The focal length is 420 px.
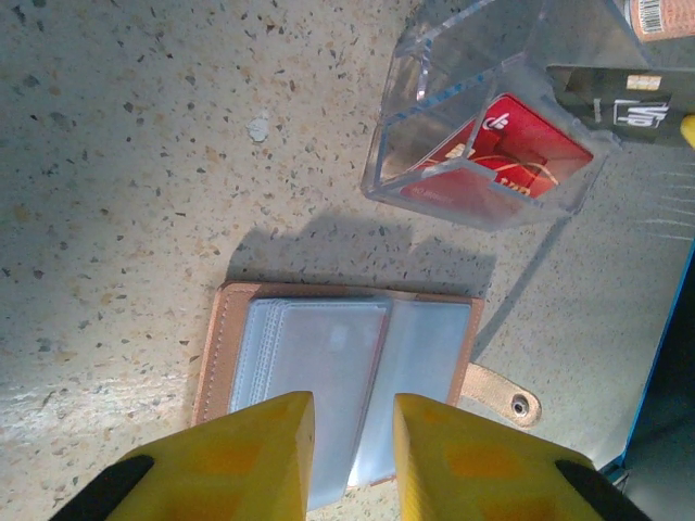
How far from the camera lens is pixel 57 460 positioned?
127mm

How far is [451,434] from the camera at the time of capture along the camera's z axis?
0.231ft

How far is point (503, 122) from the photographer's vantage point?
0.484ft

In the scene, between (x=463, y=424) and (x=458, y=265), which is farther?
(x=458, y=265)

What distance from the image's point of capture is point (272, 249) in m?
0.156

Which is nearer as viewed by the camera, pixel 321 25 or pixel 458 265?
pixel 321 25

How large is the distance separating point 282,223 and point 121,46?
7.2 centimetres

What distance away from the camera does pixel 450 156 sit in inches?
6.16

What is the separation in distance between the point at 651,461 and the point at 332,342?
69.9cm

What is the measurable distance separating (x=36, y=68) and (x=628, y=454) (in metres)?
0.821

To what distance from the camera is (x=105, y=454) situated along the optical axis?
0.136 meters

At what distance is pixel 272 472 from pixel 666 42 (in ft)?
1.435

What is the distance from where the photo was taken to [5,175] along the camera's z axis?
0.339 feet

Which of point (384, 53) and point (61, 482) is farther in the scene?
point (384, 53)

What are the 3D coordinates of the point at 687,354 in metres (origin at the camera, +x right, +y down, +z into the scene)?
(0.483, 0.134, 0.593)

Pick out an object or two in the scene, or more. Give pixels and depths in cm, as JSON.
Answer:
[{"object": "dark card", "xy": [607, 103], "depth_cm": 14.6}, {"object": "card holder", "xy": [327, 347], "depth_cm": 17.0}]

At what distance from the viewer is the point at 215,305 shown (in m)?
0.143

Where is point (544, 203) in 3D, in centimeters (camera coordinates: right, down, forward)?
(9.1, -2.6, 19.4)
